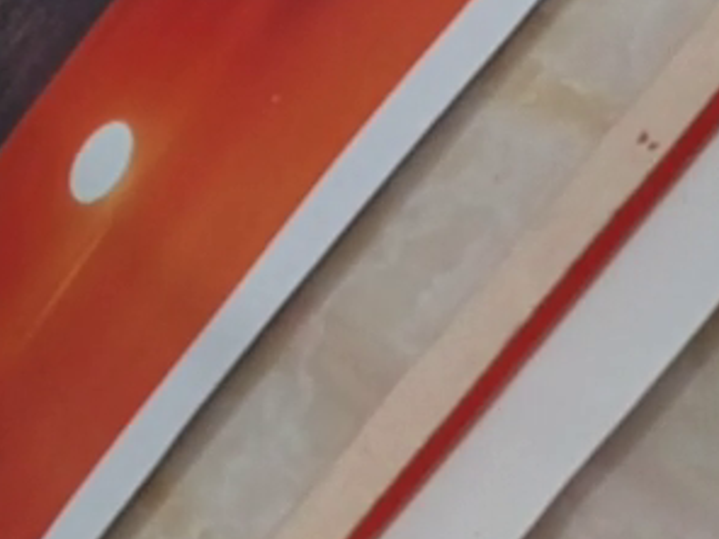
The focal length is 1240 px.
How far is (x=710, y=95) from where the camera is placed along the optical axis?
24.4 centimetres

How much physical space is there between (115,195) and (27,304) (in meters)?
0.043

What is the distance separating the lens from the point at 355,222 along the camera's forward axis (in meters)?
0.308

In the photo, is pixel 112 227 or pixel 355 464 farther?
pixel 112 227

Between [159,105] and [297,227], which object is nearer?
[297,227]

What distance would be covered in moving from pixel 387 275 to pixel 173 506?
81 mm

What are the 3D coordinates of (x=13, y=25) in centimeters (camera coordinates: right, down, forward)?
(-12.2, -8.6, 43.0)

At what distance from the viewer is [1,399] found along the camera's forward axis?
0.359 metres

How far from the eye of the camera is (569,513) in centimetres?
24.9

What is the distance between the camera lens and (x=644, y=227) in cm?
24.8

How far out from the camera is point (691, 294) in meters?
0.241

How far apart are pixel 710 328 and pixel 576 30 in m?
0.086

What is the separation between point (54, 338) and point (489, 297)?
0.498 feet

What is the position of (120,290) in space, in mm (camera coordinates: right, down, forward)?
(-67, 6, 345)

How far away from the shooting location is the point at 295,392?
0.990 feet

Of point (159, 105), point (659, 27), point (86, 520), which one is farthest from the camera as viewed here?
point (159, 105)

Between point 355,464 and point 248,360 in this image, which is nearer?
point 355,464

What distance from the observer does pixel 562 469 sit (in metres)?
0.246

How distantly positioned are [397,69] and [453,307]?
67mm

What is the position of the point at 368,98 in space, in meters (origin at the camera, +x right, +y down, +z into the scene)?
(0.002, -0.044, 0.316)

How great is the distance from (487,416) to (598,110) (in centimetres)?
7.8

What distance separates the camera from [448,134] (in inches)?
11.90

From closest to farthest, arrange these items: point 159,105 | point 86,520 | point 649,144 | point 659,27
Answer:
point 649,144 → point 659,27 → point 86,520 → point 159,105
